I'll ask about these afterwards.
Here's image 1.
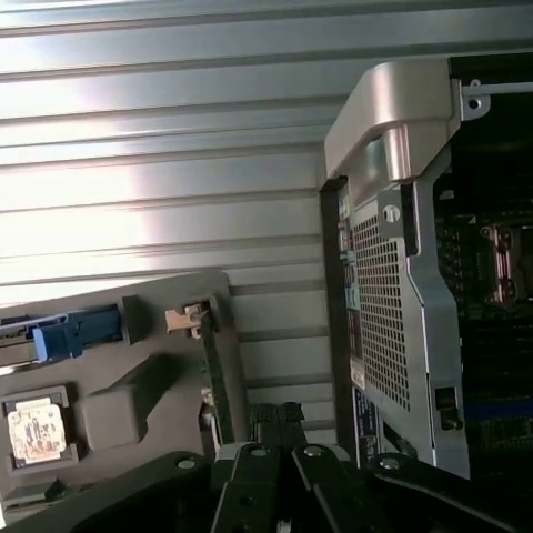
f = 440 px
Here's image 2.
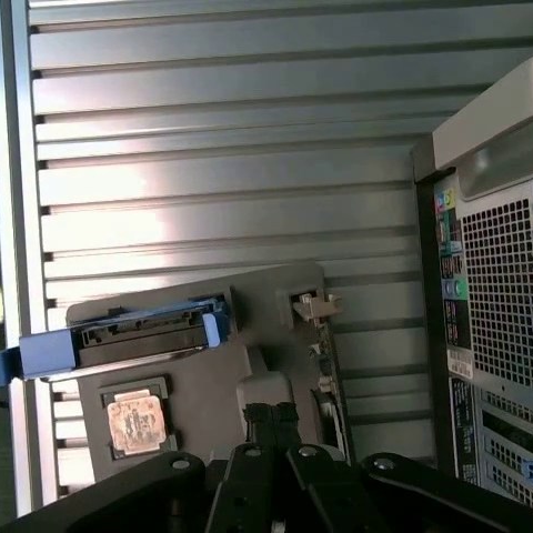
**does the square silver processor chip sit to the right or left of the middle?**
left

